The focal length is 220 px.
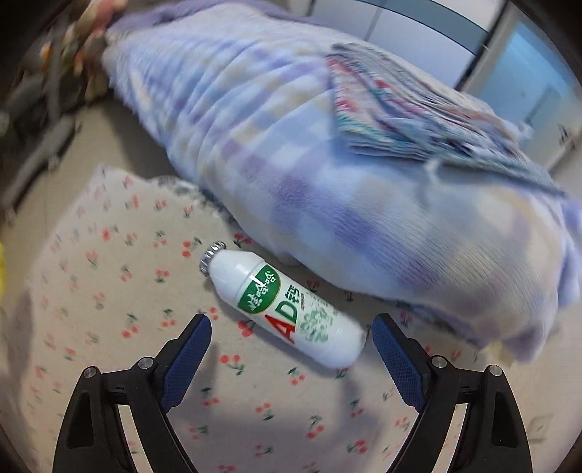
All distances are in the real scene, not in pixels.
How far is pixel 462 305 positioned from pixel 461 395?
4.8cm

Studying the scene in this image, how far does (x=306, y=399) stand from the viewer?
5.16 inches

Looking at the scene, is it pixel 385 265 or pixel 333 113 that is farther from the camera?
pixel 333 113

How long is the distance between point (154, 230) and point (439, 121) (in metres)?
0.215

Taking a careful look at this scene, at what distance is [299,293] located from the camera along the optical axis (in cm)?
13.1

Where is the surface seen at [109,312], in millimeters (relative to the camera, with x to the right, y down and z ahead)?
(-139, 42, 124)

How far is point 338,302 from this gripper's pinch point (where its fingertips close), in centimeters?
4.9

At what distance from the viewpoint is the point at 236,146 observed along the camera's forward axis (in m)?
0.143

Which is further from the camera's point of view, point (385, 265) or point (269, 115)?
point (269, 115)

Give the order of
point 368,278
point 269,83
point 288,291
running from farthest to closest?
point 269,83 > point 288,291 > point 368,278

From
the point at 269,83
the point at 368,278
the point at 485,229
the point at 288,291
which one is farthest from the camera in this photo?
the point at 269,83

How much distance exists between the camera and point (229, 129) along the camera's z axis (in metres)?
0.158

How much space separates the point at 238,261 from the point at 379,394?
0.467 feet

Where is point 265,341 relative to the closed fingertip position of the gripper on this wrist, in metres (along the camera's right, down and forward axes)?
(-0.020, 0.022, 0.015)

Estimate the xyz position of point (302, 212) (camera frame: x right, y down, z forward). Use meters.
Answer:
(0.005, -0.022, 0.111)

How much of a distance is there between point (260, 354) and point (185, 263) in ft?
0.284

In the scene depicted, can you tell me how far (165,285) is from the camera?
0.476 ft

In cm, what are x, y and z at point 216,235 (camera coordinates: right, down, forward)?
(-6.1, -1.6, 17.1)

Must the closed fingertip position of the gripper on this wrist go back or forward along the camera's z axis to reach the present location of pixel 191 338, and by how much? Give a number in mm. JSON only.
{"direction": "back", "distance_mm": 42}

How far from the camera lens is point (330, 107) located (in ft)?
0.409

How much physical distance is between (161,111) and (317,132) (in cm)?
28.9

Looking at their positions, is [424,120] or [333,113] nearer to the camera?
[424,120]

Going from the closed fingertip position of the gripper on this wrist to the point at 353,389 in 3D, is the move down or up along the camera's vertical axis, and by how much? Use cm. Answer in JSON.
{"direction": "down", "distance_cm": 6.0}

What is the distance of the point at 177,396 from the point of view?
65 mm

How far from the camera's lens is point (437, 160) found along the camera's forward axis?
3.11 inches

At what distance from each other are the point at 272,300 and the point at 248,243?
65 mm

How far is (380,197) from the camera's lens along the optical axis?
0.296 ft
